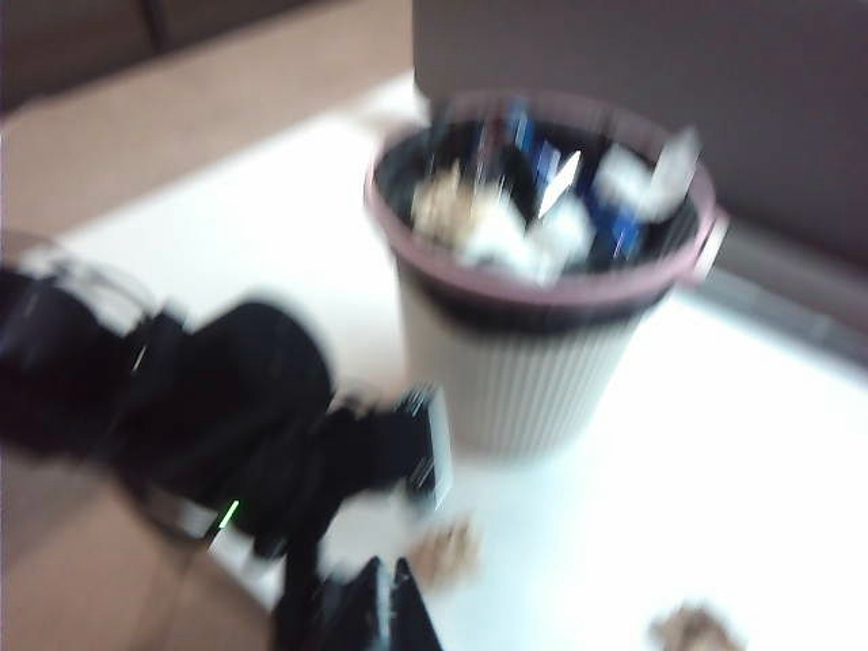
Q: Is the white ribbed trash can located at (522, 358) within a radius of 650 mm around the gripper fingertips? Return a boolean.
A: true
